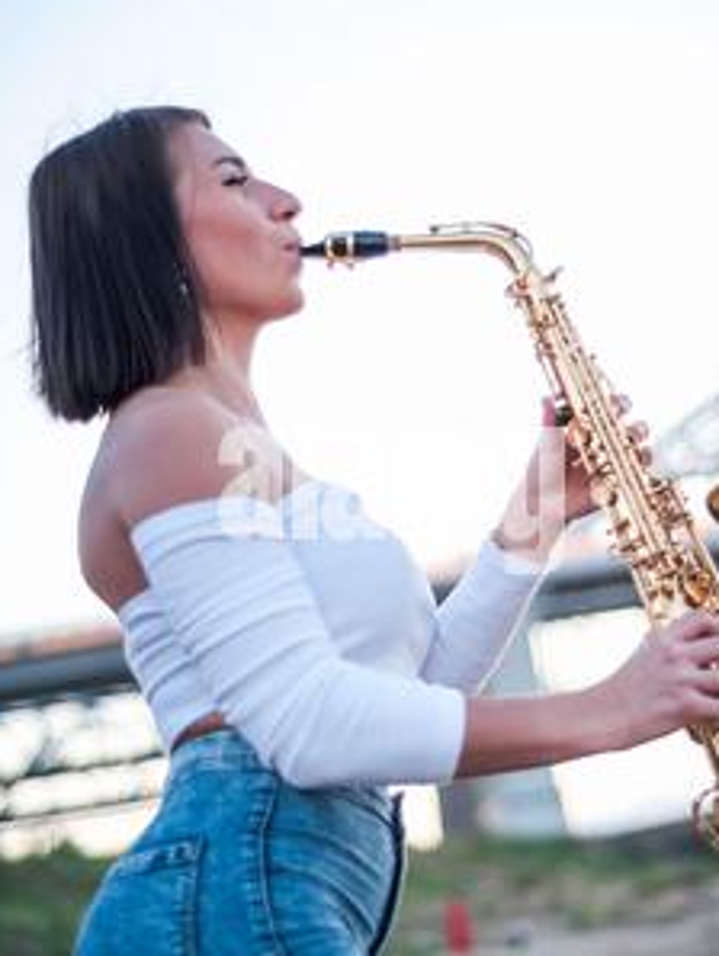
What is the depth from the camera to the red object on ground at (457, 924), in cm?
1257.0
